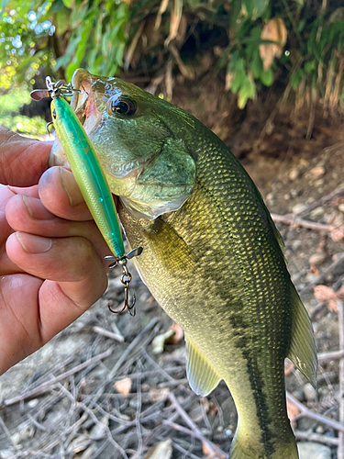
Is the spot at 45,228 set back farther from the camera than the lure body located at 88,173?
Yes
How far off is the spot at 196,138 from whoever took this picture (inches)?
Looks like 10.9 in.
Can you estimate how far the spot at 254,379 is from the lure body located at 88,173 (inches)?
Just about 7.5 in.
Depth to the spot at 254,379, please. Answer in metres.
Estimated at 0.314 m.
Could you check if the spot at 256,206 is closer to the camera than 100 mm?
No
